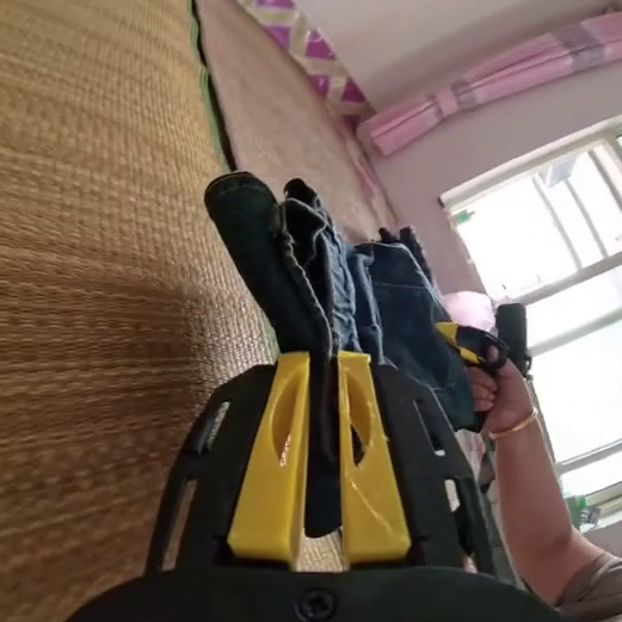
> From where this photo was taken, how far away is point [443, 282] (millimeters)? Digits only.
1720
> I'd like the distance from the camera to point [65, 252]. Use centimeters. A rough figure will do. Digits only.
18
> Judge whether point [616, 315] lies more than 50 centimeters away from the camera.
yes
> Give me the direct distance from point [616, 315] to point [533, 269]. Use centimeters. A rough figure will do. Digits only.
55
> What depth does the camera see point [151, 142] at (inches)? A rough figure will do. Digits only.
12
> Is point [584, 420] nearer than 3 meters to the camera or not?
yes
